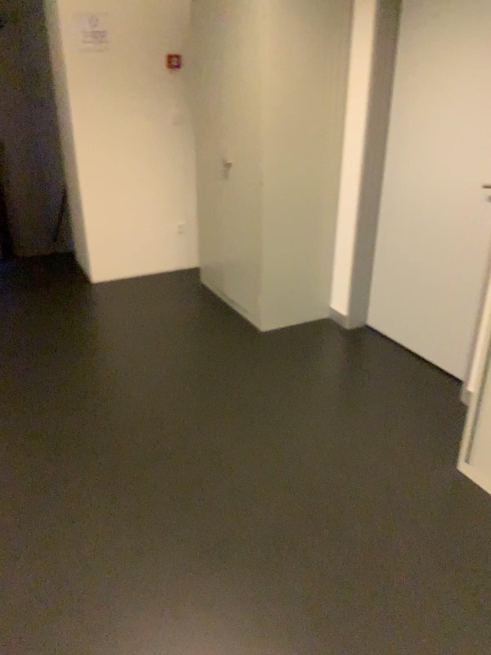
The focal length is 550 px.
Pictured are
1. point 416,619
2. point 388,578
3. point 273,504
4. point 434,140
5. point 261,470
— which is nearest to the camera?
point 416,619

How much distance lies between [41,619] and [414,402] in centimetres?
184

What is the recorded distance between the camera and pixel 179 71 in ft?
12.7

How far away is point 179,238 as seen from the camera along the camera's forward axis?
14.3 ft

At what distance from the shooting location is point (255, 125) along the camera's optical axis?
9.75 ft

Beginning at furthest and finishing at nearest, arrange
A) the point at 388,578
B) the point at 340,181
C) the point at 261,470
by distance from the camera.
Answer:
1. the point at 340,181
2. the point at 261,470
3. the point at 388,578

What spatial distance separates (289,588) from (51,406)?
57.0 inches

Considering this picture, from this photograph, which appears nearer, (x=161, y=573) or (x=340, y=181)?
(x=161, y=573)

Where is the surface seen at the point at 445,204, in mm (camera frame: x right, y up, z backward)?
(999, 576, -2746)

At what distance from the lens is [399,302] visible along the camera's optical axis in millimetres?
3213

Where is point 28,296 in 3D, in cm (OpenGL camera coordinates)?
(-151, 16, -385)

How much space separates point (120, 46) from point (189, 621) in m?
3.42

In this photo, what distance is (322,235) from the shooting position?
10.9ft

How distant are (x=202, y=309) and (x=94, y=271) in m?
0.96

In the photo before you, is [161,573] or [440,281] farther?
[440,281]

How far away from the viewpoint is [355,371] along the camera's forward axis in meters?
2.95

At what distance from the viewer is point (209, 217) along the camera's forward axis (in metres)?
3.99

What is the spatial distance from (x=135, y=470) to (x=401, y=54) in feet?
7.86

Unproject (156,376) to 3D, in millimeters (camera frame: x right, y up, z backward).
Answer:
(-462, -291, -2877)

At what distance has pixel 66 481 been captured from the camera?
2133mm

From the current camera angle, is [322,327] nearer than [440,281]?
No

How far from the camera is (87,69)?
3.59 m

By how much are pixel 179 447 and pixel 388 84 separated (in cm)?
214
